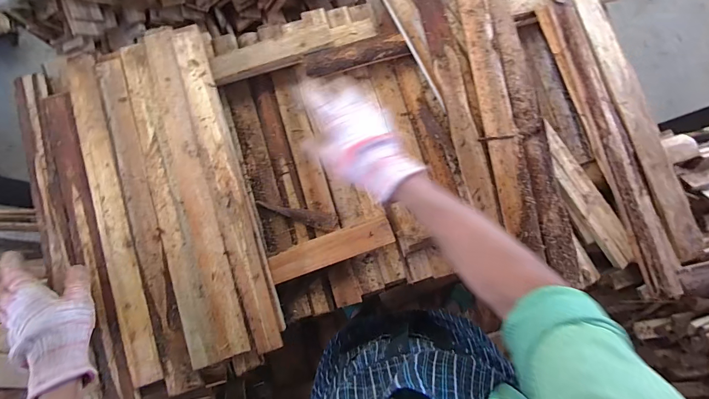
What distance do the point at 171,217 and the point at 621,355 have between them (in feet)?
1.734

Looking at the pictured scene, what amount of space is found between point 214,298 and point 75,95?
0.375 metres

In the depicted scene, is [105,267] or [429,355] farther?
[105,267]

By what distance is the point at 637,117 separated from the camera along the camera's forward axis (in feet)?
1.781

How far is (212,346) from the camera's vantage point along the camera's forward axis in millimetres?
466

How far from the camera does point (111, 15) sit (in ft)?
3.580

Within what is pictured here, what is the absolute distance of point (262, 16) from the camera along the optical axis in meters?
1.242

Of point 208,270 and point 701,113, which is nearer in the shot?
point 208,270

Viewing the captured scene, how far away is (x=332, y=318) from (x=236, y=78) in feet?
3.587

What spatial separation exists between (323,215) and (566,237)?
0.356 meters

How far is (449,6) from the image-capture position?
1.809 ft

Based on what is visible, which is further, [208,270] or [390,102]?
[390,102]

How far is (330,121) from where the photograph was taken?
414 millimetres

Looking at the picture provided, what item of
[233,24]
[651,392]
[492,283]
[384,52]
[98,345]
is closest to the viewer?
[651,392]

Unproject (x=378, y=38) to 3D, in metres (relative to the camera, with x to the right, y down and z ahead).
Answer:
(0.041, -0.274, 0.577)

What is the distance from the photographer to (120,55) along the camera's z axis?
0.529 metres

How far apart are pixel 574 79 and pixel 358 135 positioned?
0.399m

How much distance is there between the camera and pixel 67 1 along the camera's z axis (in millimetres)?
972

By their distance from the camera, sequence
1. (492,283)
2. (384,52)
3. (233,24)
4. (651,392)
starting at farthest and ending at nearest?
(233,24) > (384,52) > (492,283) > (651,392)

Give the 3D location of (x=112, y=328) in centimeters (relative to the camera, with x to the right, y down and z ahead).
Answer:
(-33.5, 17.9, 46.9)

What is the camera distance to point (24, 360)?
0.388 m

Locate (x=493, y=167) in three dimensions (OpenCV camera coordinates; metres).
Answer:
(0.205, -0.047, 0.500)

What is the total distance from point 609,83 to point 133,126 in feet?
2.464
